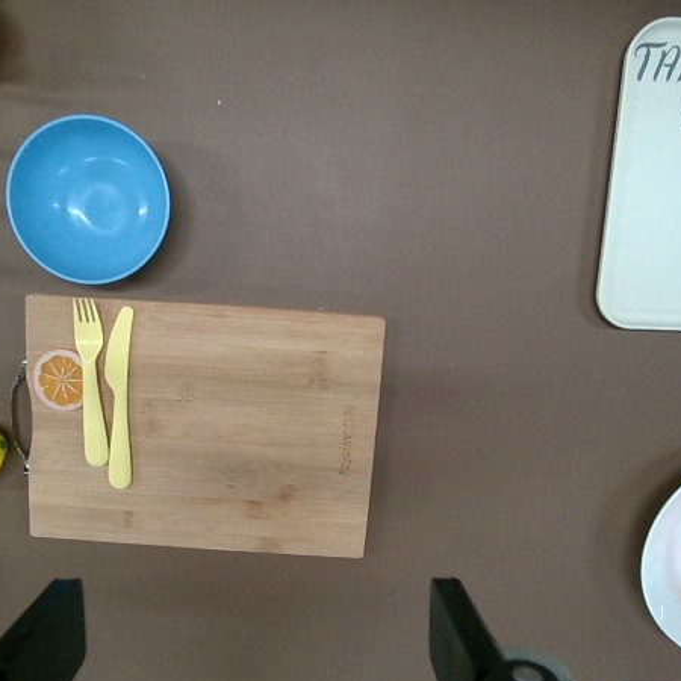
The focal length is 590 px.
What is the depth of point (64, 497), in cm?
56.4
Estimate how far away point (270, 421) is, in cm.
55.1
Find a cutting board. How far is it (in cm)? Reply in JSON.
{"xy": [254, 400], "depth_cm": 54.7}
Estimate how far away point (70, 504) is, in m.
0.57
